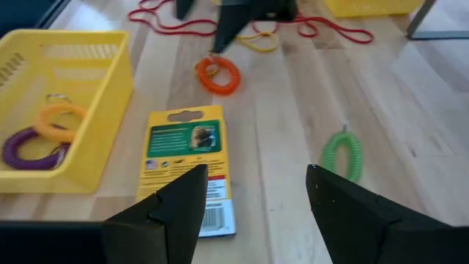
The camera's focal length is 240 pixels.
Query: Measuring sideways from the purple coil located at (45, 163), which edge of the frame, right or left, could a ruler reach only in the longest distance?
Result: right
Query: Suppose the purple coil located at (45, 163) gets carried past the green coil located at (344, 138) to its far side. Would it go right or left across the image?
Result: right
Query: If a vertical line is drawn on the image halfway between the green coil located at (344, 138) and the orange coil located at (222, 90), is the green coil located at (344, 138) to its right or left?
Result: right
